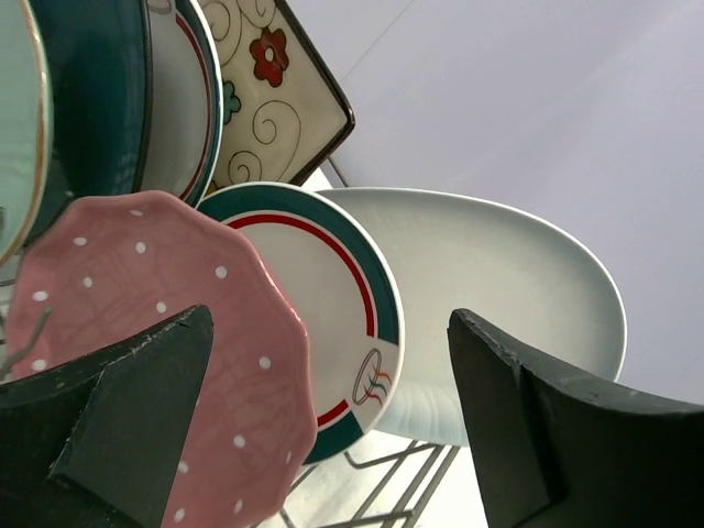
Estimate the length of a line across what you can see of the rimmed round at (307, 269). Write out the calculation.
Actual span ≈ 17.1 cm
Edges: (270, 183), (373, 423)
Apparent span = √((373 − 270)² + (423 − 183)²) = 261 px
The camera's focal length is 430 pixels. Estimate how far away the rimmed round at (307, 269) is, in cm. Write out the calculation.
Distance from the camera = focal length × actual span ÷ apparent span = 430 × 17.1 ÷ 261 = 28.2 cm
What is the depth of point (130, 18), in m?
0.223
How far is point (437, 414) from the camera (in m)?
0.342
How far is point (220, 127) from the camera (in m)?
0.264
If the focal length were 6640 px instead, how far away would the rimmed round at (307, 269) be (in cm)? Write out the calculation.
Distance from the camera = focal length × actual span ÷ apparent span = 6640 × 17.1 ÷ 261 = 435.0 cm
